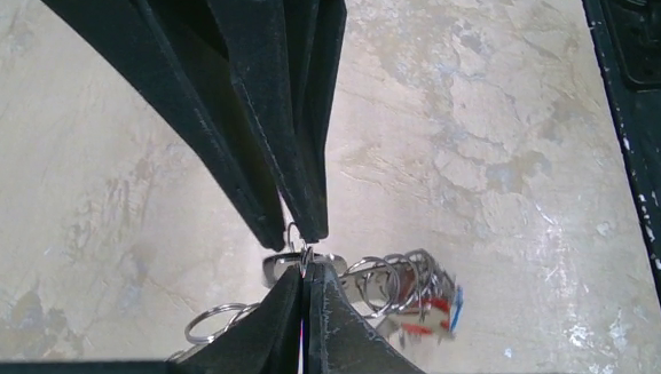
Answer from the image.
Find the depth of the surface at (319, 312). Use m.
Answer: 0.105 m.
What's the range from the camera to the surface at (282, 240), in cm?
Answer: 15.2 cm.
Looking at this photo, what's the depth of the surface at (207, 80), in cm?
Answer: 12.4 cm.
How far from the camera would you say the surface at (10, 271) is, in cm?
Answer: 37.5 cm.
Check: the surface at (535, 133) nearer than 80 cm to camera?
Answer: Yes.
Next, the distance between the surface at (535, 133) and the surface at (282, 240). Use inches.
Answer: 11.0 in.
